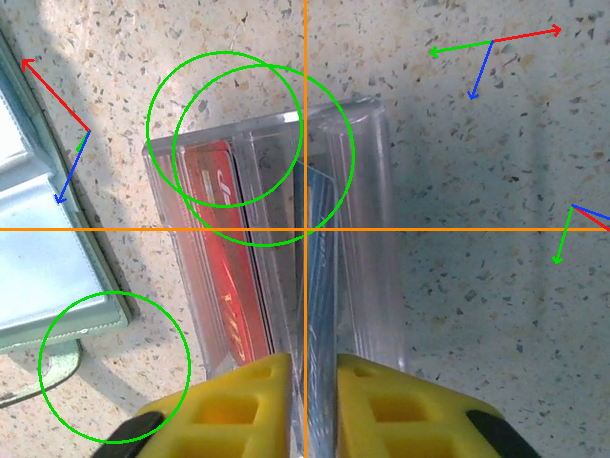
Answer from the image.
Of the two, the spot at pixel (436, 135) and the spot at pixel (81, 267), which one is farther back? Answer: spot at pixel (81, 267)
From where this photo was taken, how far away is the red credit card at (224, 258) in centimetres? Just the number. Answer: 12.2
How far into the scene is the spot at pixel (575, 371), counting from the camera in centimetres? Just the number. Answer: 13.8
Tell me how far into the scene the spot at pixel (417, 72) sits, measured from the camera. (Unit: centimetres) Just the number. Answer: 12.2
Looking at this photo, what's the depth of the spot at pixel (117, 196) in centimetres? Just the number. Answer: 16.2
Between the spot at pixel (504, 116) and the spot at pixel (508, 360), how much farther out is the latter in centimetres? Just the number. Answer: 2.3
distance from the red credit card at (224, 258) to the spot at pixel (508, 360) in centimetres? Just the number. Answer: 11.4
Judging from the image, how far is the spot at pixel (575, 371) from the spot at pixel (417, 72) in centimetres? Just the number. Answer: 12.3
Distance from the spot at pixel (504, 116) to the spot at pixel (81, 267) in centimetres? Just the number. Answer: 18.1
